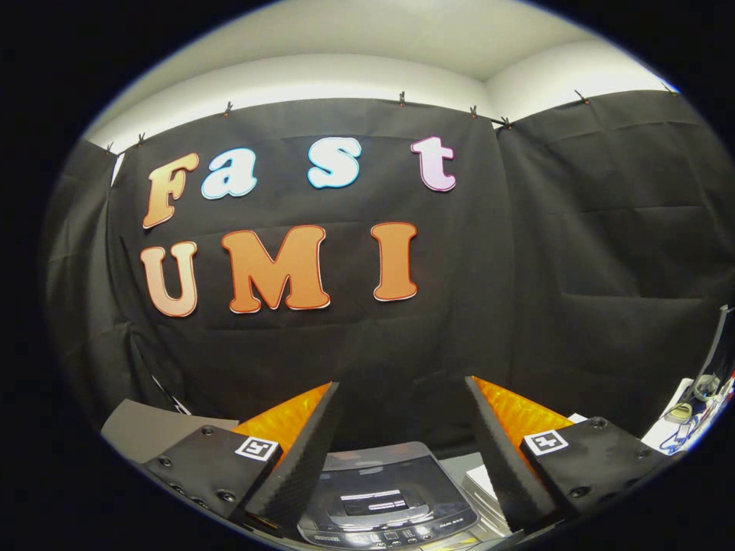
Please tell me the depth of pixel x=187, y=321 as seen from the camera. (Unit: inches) 31.2
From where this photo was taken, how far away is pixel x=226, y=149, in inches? 30.9
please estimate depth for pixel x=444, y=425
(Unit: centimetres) 90.5
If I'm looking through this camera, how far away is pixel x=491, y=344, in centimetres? 90.3
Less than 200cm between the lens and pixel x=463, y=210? Yes
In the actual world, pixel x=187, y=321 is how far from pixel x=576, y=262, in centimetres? 151.6
